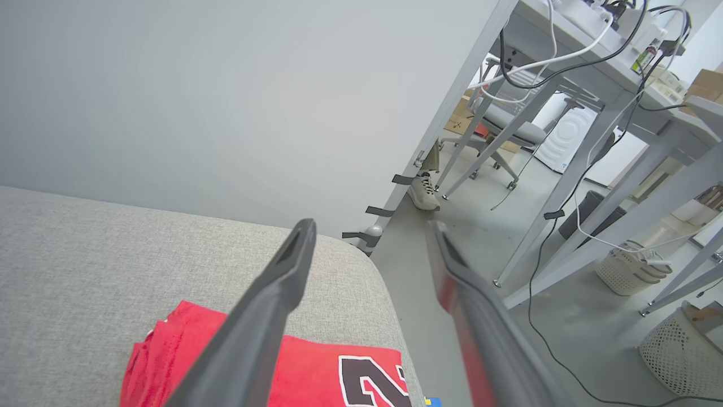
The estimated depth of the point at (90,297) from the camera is 0.216 metres.
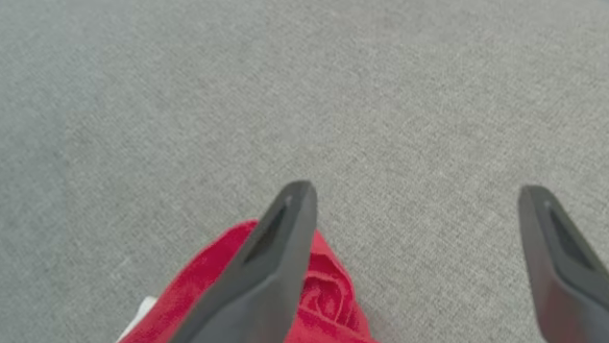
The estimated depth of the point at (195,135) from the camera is 0.304 metres.
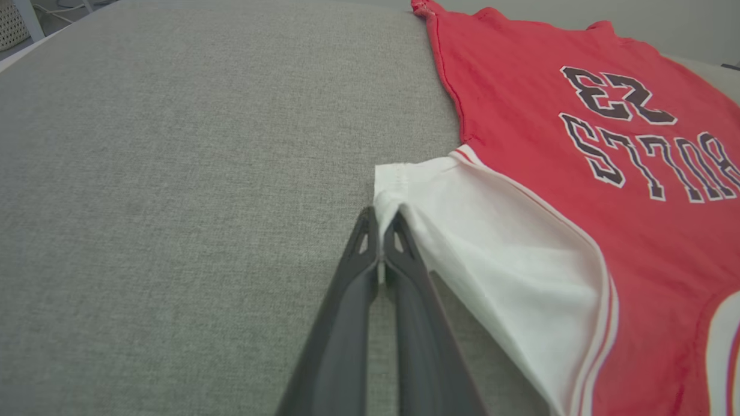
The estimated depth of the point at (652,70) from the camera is 0.306 metres.
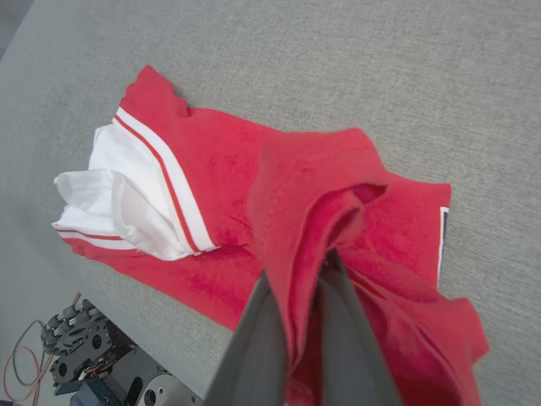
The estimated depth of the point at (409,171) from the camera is 0.162 metres.
